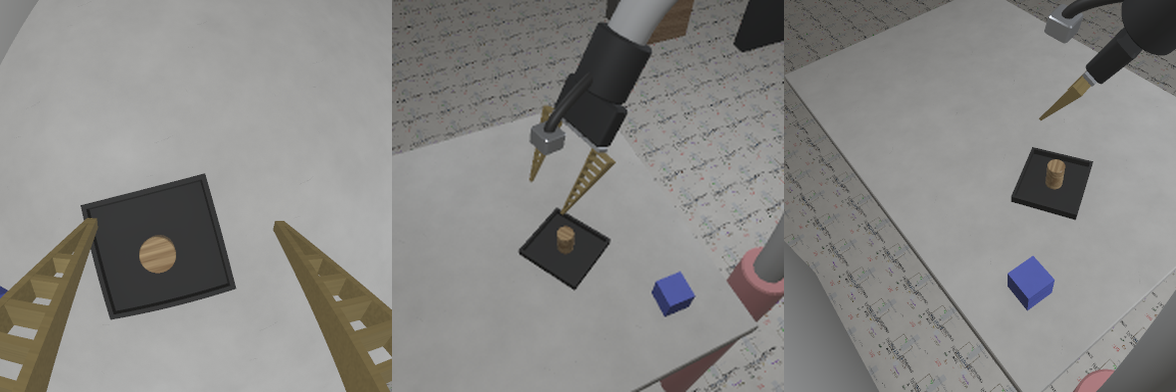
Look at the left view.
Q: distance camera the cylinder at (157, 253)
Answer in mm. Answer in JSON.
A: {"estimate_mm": 213}
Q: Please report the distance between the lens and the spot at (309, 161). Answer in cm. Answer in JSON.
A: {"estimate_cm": 28.5}
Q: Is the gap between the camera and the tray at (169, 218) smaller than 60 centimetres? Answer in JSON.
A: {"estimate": true}
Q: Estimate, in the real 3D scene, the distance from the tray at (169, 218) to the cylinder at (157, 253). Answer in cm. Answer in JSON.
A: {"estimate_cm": 5.5}
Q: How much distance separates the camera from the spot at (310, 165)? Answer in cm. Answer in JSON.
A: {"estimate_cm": 28.5}
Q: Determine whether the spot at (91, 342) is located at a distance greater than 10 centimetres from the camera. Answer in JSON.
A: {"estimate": true}
